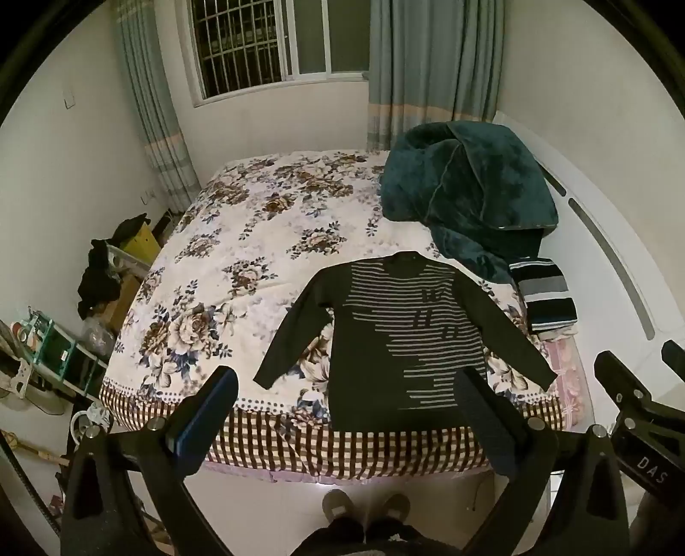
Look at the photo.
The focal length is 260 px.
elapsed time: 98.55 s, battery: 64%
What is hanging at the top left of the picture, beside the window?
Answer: It is a grey-blue curtain.
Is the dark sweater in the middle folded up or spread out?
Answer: It is spread out flat with its sleeves out to the sides.
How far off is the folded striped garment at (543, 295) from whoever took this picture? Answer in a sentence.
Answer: From the lens, the folded striped garment at (543, 295) is about 75.4 cm away.
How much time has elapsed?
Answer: 98.55 s
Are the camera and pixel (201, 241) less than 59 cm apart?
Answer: No
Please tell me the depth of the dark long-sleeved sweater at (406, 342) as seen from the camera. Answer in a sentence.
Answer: The photo places the dark long-sleeved sweater at (406, 342) at a depth of 78.2 cm.
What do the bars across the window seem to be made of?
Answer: Metal
